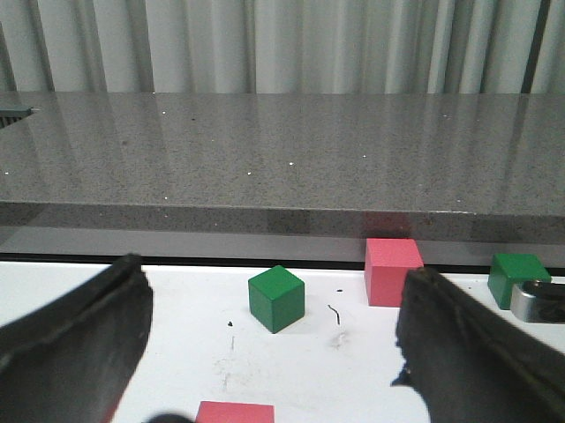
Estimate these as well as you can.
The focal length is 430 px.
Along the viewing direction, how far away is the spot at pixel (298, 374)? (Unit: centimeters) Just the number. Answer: 44.1
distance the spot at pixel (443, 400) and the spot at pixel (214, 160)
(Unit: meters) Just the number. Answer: 0.650
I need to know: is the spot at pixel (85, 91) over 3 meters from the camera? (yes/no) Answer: No.
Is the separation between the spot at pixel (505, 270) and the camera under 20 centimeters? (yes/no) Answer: No.
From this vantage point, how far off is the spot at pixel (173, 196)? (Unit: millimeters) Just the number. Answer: 594
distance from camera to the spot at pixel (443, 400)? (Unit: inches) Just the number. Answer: 3.5
